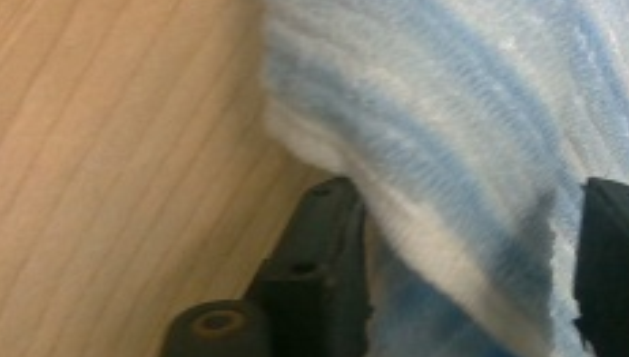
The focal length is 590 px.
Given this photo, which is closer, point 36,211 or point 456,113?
point 456,113

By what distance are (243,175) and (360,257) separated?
4.8 cm

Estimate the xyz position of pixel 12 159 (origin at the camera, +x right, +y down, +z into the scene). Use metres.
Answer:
(-0.063, -0.004, 0.139)

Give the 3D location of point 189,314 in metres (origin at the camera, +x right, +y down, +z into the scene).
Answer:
(-0.015, 0.017, 0.074)

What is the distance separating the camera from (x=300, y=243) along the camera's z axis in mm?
83

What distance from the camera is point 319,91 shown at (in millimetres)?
109

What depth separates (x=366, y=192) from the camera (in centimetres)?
10.3

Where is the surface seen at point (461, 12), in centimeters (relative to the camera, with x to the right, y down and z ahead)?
(2.7, -3.0, 10.6)

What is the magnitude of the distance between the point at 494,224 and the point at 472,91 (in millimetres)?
24

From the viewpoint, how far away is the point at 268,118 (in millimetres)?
133

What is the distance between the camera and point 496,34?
0.107 m

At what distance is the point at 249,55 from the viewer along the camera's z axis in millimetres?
137

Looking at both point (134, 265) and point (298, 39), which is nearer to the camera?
point (298, 39)

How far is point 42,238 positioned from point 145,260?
0.072 ft

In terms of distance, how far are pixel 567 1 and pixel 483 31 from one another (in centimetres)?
2.4

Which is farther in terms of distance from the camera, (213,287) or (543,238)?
(213,287)

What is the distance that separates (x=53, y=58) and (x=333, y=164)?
0.069 meters

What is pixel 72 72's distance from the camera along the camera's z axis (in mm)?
139

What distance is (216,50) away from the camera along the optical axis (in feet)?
0.450

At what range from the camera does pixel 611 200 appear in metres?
0.087

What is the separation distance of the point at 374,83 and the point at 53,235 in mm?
80
